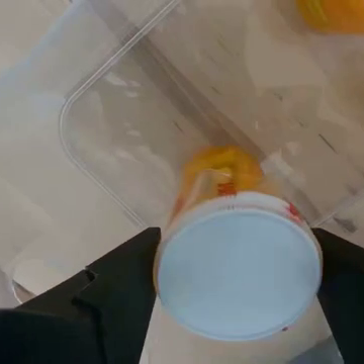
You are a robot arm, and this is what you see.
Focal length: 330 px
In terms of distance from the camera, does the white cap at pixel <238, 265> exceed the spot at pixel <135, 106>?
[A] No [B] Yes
[A] No
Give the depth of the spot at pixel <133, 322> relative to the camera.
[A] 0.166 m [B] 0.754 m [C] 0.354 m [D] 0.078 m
[D] 0.078 m
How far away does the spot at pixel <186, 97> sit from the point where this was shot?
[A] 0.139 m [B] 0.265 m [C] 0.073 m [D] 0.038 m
[A] 0.139 m
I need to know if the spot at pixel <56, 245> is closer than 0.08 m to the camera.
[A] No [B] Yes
[A] No
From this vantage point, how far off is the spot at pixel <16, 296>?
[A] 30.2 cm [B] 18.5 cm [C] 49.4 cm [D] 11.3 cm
[B] 18.5 cm
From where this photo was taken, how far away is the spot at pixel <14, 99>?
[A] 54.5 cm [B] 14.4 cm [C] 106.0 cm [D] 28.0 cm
[B] 14.4 cm
